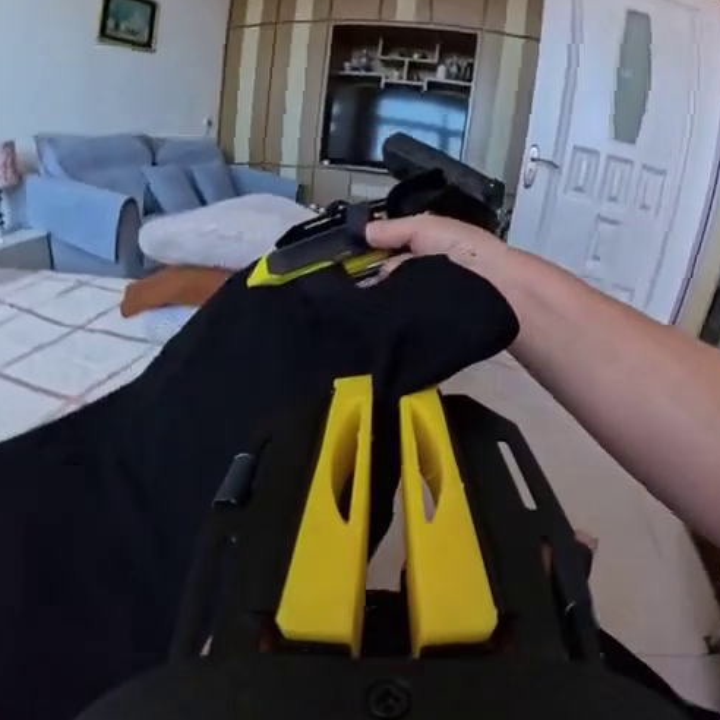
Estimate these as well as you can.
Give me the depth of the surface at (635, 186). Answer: around 1.54 meters
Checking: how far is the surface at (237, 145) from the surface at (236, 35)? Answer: around 1.13 meters
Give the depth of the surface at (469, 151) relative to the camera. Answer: around 3.21 meters
